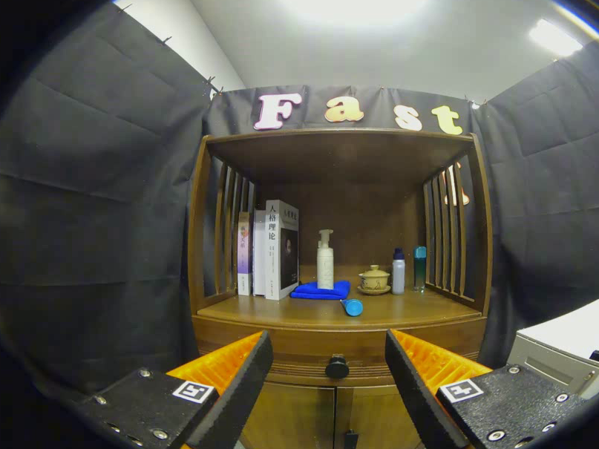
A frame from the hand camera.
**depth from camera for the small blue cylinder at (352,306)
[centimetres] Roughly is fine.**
~41 cm

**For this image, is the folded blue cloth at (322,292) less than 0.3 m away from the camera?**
no

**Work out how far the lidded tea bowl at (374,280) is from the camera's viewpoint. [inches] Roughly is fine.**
~22 in

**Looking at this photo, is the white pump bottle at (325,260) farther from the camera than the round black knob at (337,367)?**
yes

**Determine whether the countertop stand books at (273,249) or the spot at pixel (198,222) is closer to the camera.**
the spot at pixel (198,222)

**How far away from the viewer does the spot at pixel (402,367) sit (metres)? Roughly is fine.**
~0.09 m

